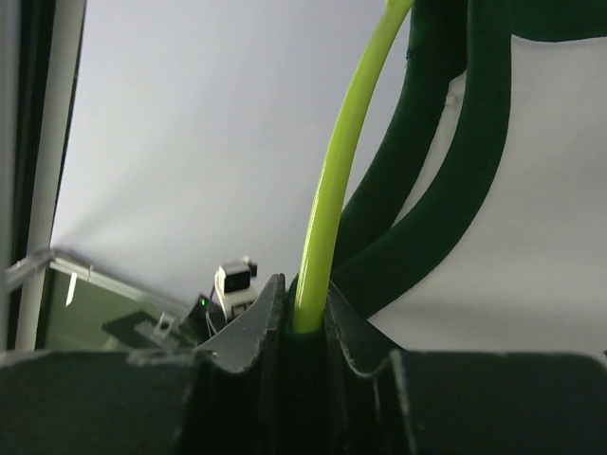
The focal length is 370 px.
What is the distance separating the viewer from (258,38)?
2.339 ft

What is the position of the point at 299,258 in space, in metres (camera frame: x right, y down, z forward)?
(-0.020, 0.065, 0.904)

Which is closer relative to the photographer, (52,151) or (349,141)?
(349,141)

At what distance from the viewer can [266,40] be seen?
28.08 inches

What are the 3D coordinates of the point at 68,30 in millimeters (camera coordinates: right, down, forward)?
(-992, -835, 1526)

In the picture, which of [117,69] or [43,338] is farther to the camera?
[43,338]

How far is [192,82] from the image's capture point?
0.759m

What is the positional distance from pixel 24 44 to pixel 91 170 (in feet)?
3.580

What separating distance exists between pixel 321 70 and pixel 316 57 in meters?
0.026

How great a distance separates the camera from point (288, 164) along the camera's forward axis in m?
0.810

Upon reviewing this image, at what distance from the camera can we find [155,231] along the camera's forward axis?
0.912 metres

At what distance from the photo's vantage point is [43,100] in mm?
1647

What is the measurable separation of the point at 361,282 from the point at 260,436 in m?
0.086

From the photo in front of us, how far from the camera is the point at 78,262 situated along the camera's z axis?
0.961 metres

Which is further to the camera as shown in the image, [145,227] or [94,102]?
[145,227]

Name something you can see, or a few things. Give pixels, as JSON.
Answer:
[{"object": "green rod", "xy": [328, 190]}]

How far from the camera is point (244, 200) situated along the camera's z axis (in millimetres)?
854

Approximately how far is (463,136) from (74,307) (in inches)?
128.54
